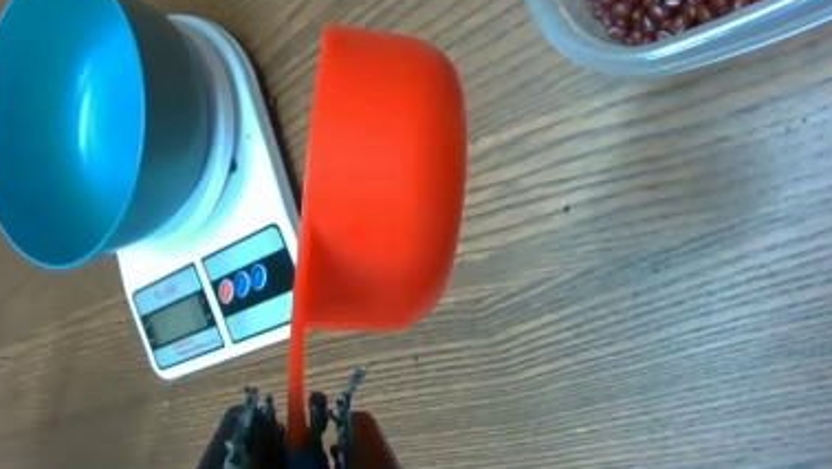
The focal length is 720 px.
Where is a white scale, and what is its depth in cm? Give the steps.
Pixel: (210, 269)
Endpoints: (193, 371), (228, 34)
Apparent size = sqrt((228 - 193)**2 + (371 - 34)**2) = 339 px
Actual size ~ 21.1 cm
Distance from the camera = focal length * actual size / apparent size = 720 * 21.1 / 339 = 44.8 cm
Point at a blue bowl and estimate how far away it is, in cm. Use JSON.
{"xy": [93, 89], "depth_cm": 46.6}
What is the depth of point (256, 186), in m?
0.410
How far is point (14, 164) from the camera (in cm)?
45.2
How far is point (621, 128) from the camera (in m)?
0.310
